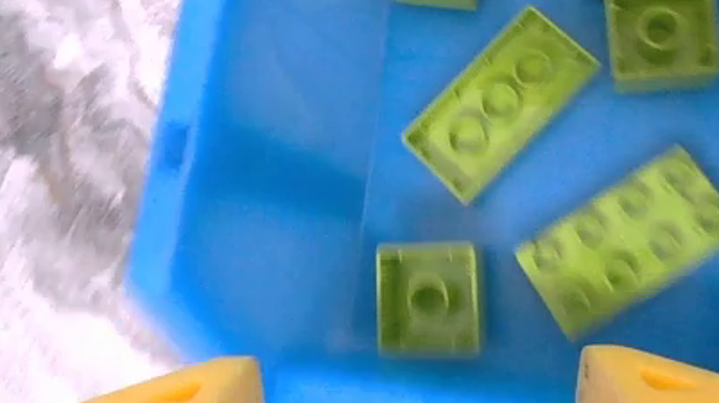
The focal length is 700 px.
### Where would you grab the lime green legos, its left or right side, to pull it in toward the middle of the image?
Options: right | left
left

### Suppose the lime green legos gets flicked horizontally so it crosses the whole picture before leaving. Does it go right or left?
Options: right | left
left

